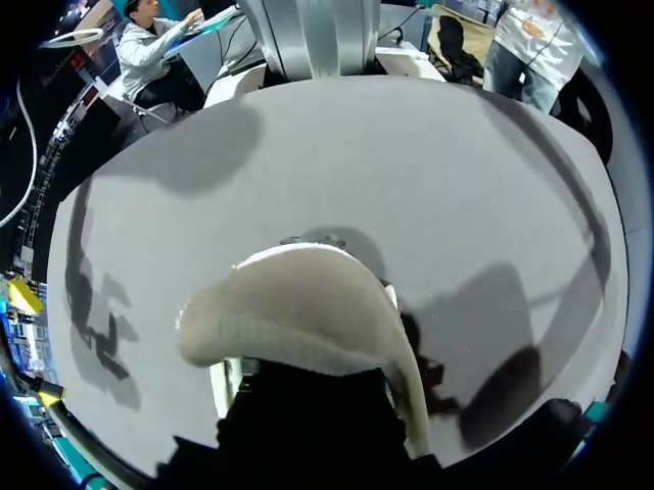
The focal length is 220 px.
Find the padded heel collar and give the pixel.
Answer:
(306,316)

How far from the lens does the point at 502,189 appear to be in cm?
15.0

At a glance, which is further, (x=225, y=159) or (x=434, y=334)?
(x=225, y=159)

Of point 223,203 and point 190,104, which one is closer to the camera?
point 223,203

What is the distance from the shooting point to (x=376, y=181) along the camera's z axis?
0.17 meters

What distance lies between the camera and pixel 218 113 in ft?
0.70

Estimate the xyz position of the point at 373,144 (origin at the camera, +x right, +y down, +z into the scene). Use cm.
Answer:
(4.8, -8.9, 17.4)

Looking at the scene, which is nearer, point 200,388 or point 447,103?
point 200,388

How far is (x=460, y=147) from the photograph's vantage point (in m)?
0.17

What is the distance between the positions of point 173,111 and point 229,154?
161.0cm

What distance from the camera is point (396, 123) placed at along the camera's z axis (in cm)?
17.9

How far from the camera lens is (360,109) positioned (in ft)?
0.61

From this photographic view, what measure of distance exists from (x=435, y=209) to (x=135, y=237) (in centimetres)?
30.6

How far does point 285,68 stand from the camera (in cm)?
45.7

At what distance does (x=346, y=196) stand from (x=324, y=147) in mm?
54

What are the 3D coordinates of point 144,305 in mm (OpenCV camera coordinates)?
(-178, 62, 160)

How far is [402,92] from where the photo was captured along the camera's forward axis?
19.1 cm

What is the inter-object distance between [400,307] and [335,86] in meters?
0.24
